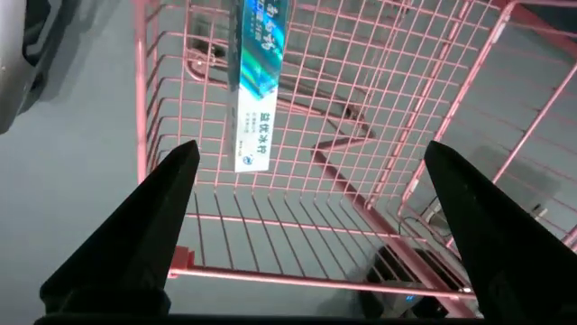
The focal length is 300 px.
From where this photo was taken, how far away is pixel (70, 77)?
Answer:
Approx. 84.2 cm.
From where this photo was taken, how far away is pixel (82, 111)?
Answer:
Approx. 90.5 cm.
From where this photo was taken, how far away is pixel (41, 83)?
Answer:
Approx. 84.5 cm.
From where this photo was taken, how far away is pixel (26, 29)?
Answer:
Approx. 60.1 cm.
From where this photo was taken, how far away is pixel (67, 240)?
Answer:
Approx. 122.3 cm.
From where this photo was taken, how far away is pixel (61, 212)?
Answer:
Approx. 112.8 cm.
